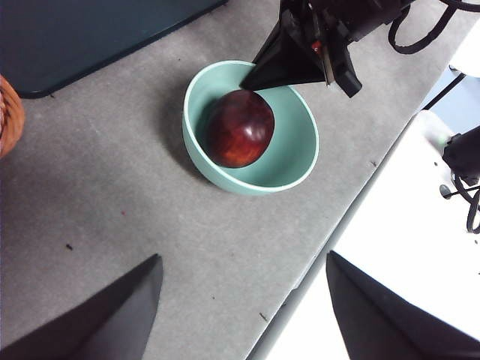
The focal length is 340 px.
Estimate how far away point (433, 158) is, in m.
0.443
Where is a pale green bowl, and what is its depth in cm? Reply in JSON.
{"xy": [289, 159], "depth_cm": 30.6}
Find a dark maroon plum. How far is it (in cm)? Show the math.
Location: (241, 125)
Edge pixels: (227, 166), (252, 92)
Apparent span = √((252 − 227)² + (166 − 92)²) = 78 px
Physical span ≈ 6.5 cm
Depth = focal length × physical span ÷ apparent span = 340 × 6.5 ÷ 78 = 28.3 cm
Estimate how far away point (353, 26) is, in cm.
24.8
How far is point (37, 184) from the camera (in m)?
0.248
